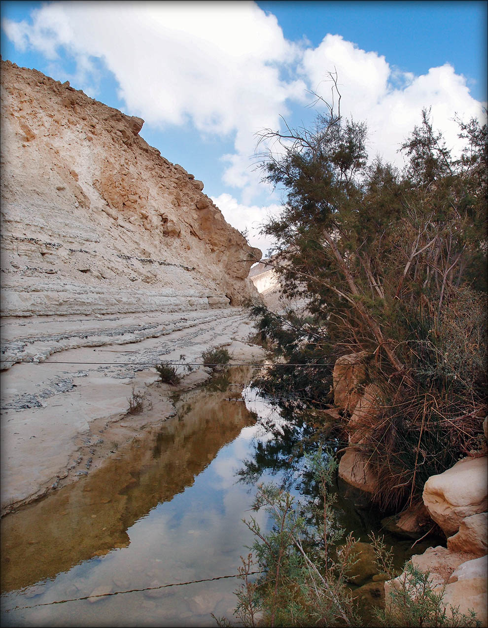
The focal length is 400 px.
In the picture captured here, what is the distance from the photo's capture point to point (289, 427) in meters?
7.89

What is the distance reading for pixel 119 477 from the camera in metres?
4.97

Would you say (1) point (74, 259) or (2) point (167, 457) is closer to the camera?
(2) point (167, 457)

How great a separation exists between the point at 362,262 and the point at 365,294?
907 mm

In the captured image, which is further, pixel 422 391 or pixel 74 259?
pixel 74 259

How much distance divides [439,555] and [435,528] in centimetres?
83

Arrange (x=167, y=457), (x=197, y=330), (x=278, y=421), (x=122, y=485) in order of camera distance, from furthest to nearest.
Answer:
1. (x=197, y=330)
2. (x=278, y=421)
3. (x=167, y=457)
4. (x=122, y=485)

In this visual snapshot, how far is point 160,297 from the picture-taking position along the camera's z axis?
71.2 ft

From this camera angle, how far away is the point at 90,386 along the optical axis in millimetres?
7738

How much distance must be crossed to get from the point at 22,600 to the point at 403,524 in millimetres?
3460

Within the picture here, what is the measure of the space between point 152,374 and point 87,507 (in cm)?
572

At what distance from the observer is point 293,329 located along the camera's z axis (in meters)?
9.96

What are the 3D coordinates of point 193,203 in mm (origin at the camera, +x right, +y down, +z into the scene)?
(-4668, -10279, 37281)

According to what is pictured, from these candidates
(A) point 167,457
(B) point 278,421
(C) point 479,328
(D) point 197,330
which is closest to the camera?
(C) point 479,328

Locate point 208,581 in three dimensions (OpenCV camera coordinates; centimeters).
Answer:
(-29, 215, 320)

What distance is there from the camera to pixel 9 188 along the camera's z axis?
19.0 metres

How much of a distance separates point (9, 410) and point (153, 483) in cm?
249

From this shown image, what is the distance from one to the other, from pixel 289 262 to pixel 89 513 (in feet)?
23.3

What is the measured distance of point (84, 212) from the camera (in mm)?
22453

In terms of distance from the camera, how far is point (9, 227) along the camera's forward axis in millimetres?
16734

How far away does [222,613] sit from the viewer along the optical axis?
2.83m

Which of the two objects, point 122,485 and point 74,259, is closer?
point 122,485

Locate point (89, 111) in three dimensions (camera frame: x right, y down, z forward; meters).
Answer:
(-10.76, -14.08, 27.81)
